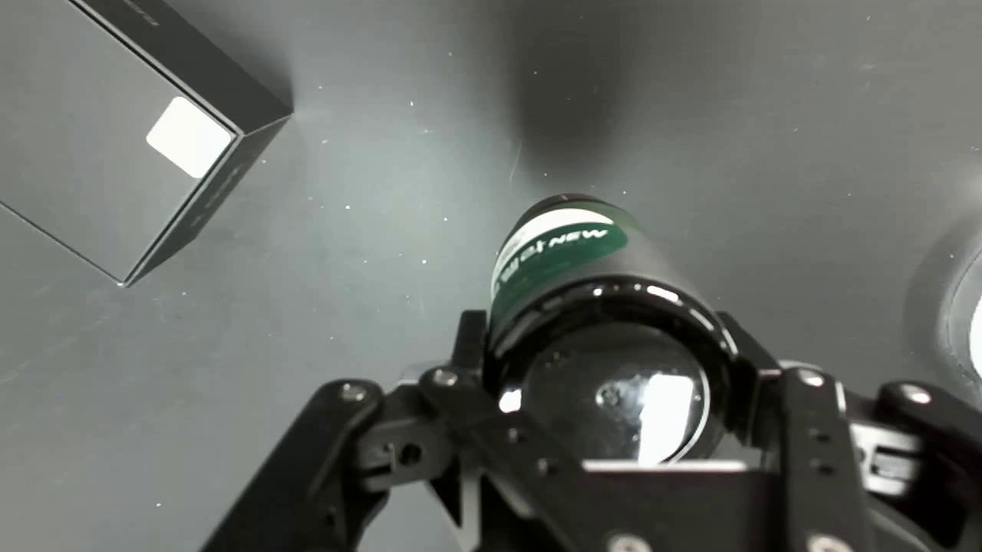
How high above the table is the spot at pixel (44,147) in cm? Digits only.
7.8
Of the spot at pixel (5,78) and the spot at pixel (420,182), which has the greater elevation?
spot at pixel (5,78)
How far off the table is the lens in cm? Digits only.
33.1
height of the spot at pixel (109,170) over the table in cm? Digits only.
7.8
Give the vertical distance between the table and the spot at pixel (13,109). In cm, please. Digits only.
7.8
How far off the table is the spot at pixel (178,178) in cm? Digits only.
7.8
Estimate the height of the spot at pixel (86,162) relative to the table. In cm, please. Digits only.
7.8
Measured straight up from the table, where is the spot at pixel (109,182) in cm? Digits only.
7.8
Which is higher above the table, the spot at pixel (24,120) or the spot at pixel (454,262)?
spot at pixel (24,120)
